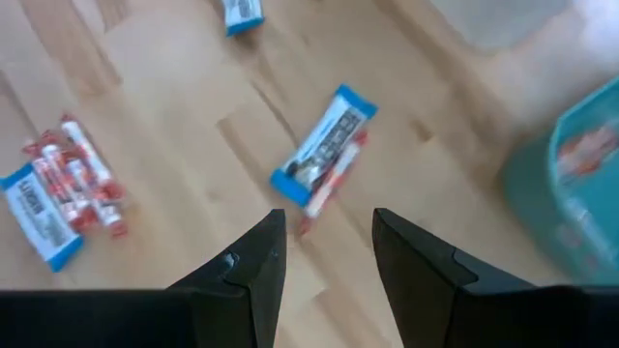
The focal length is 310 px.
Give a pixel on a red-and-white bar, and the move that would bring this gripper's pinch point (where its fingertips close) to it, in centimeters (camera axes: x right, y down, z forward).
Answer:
(338, 179), offset (1.2, -1.3, 12.3)

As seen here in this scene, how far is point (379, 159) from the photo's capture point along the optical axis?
0.239m

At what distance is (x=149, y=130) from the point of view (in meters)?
0.259

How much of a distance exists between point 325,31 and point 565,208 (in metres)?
0.200

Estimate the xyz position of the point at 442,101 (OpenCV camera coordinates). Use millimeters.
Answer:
(103, -54, 239)

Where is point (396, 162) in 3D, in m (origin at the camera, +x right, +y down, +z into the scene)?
(0.067, -0.007, 0.238)

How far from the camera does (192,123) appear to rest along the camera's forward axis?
256 millimetres

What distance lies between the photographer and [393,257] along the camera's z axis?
8.9 cm

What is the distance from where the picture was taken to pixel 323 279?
23.4 centimetres

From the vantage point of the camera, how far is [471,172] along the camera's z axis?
23.2cm

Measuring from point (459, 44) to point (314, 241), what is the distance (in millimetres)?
188

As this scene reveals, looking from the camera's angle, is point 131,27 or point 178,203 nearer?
point 178,203

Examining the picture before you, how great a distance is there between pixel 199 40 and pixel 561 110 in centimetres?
28.8

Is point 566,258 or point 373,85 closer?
point 566,258

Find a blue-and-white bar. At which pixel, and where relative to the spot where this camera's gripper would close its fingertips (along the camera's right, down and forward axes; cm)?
(324, 145), offset (0.2, -3.8, 12.4)

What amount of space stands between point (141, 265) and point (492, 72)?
12.22 inches

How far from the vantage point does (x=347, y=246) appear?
235 millimetres

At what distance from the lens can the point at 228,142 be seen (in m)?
0.252

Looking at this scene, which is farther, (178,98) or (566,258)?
(178,98)
